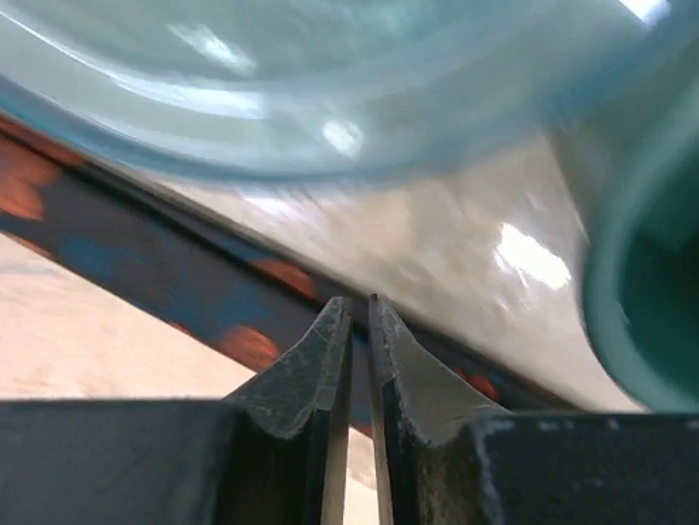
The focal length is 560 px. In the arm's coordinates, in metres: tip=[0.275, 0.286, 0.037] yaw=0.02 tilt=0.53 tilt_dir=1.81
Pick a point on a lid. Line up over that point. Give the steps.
Lid: pixel (224, 34)
Spot straight below the gripper: (369, 269)
Gap right in the image ≈ -0.040 m
Gap up in the image ≈ 0.069 m
Image right, in the arm's axes = (cos(yaw), sin(yaw)) = (cos(0.02), sin(0.02)) = (1.000, 0.020)
Image up, in the arm's axes = (-sin(yaw), cos(yaw)) = (-0.020, 1.000)
Move = gap right · image right + gap up · image up = -0.040 · (1.000, 0.020) + 0.069 · (-0.020, 1.000) = (-0.041, 0.068) m
New position = tip + move = (0.275, 0.286) + (-0.041, 0.068) = (0.234, 0.354) m
Distance to move = √((-0.041)² + 0.068²) = 0.079 m
Lined up already (within 0.02 m)? 0.079 ≥ 0.02, so no
